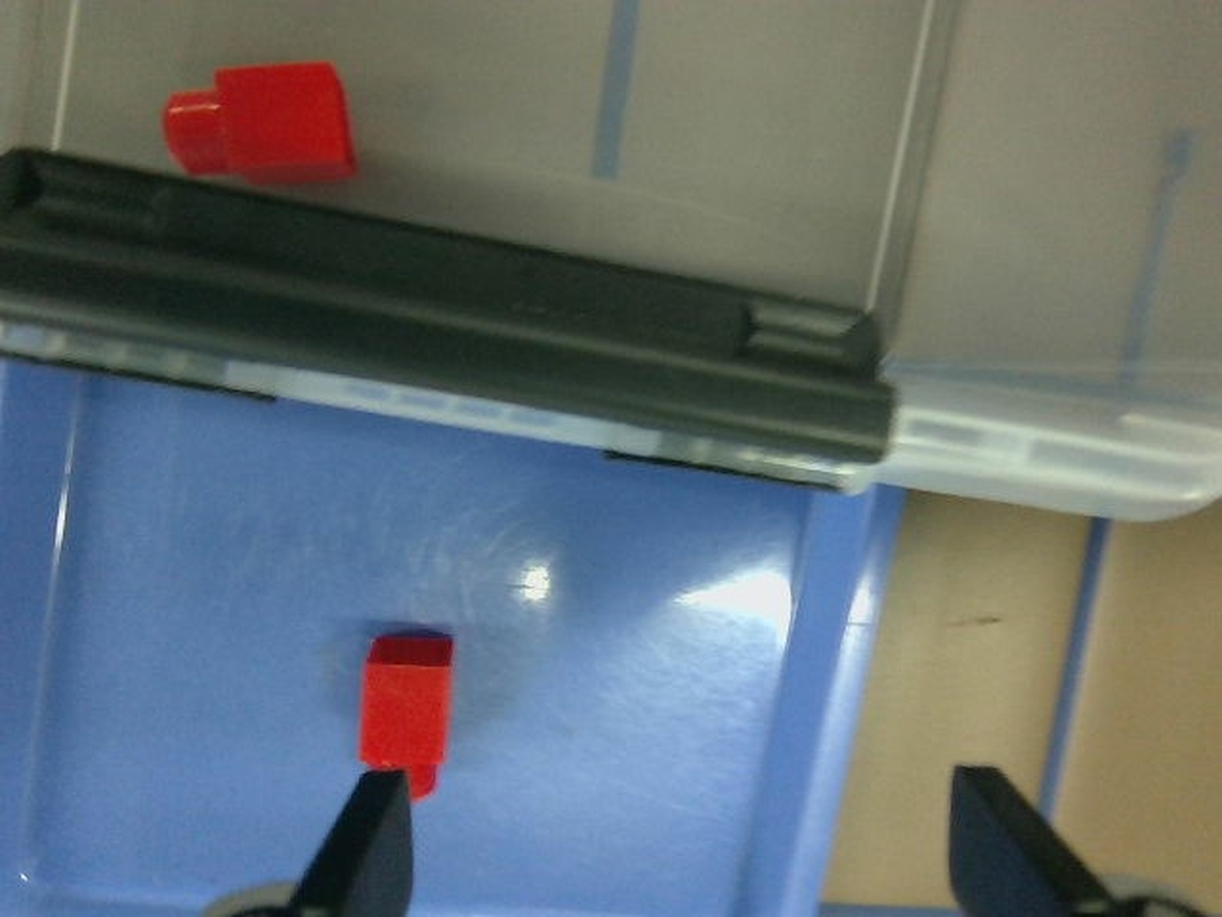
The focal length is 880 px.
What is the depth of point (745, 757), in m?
0.38
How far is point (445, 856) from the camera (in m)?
0.36
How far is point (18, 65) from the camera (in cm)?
30.5
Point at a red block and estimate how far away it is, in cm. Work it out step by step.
Location: (405, 705)
Edge pixels: (361, 713), (447, 718)
Size in the image = sqrt((447 - 361)**2 + (718 - 713)**2) = 86 px
True size ~ 3.1 cm
Depth = focal length * true size / size in the image = 880 * 3.1 / 86 = 31.7 cm
